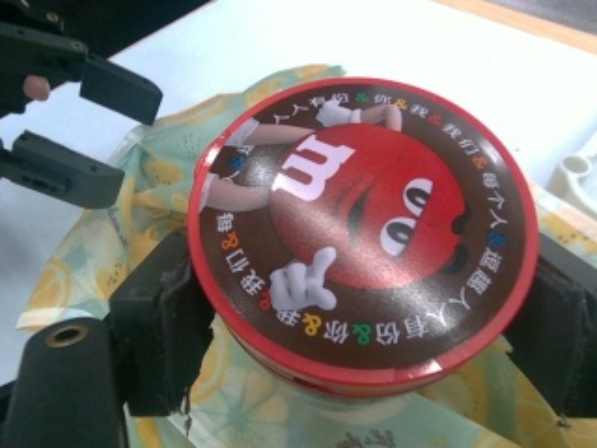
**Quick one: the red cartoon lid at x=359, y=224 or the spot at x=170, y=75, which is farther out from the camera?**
The spot at x=170, y=75 is deeper.

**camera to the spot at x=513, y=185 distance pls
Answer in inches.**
Around 2.5 inches.

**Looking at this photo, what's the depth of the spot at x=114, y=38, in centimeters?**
Estimated at 104.9 centimeters.

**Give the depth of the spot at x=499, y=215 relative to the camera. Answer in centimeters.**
I'd estimate 6.2 centimeters.

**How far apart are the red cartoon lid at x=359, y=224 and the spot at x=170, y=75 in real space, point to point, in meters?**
I get 0.362 meters.

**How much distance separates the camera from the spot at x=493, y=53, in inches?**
Depth: 13.1 inches.

